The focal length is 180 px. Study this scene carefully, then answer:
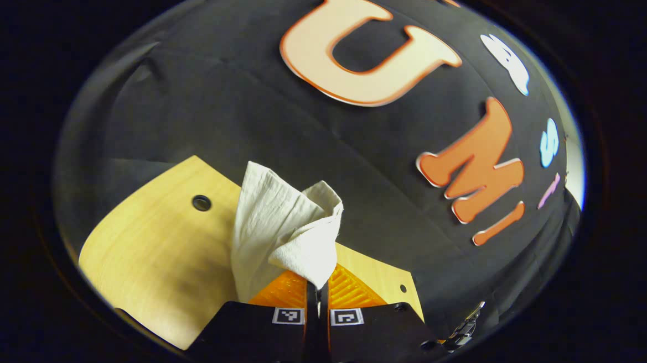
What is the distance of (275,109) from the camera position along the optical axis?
23.8cm

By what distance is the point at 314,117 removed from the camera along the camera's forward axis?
24.7cm

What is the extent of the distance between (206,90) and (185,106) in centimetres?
5.8

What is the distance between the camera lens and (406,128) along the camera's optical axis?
249 mm

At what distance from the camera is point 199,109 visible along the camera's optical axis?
22.6 centimetres

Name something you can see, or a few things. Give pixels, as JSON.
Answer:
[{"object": "table", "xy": [147, 246]}]

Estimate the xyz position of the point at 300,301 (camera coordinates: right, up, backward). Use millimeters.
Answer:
(-12, -72, -73)

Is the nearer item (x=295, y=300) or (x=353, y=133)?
(x=295, y=300)

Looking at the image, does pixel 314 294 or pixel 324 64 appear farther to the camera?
pixel 324 64

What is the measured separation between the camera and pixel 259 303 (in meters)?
0.067

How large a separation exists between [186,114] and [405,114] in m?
0.374

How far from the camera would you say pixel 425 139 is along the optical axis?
0.257m

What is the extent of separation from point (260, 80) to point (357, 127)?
0.549 ft

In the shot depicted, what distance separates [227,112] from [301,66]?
5.60 inches

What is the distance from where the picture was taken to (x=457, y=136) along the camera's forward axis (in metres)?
0.247

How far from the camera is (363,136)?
26.2 centimetres

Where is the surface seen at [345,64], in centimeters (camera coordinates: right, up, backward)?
(3.1, 18.3, -19.2)

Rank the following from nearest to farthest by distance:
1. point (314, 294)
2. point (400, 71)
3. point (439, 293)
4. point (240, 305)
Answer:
point (240, 305) < point (314, 294) < point (400, 71) < point (439, 293)
